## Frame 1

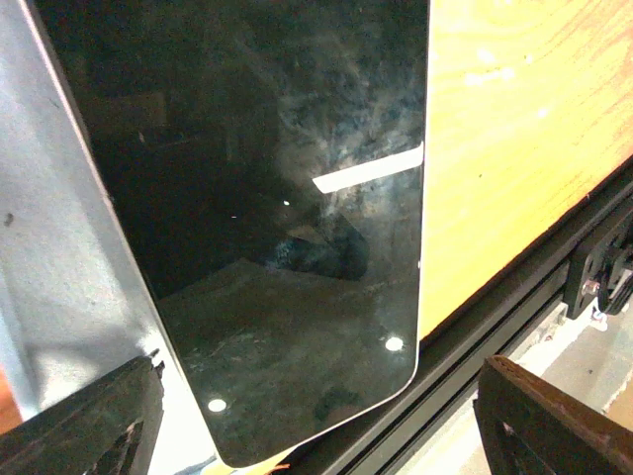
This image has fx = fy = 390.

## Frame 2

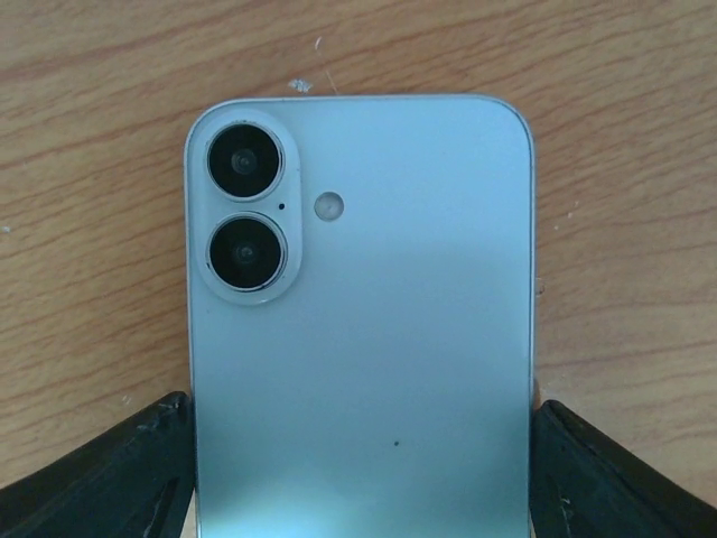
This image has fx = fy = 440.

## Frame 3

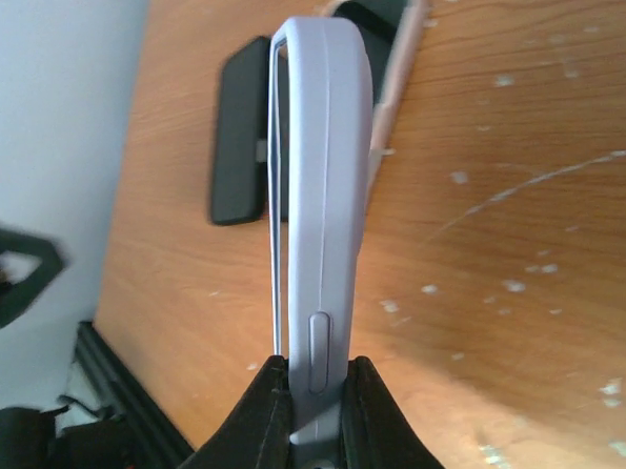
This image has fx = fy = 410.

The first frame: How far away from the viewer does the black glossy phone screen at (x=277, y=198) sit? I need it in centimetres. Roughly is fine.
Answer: Around 9 centimetres
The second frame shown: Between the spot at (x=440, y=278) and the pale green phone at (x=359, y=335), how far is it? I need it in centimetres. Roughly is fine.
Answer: Around 2 centimetres
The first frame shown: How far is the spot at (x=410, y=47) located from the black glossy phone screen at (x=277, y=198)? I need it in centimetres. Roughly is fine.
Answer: Around 4 centimetres
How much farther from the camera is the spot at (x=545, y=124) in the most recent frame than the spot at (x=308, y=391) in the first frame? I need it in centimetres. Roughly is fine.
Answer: 5 centimetres
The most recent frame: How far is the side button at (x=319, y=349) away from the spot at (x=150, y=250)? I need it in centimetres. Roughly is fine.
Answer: Around 45 centimetres
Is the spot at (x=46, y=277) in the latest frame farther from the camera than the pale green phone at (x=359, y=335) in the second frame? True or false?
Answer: True
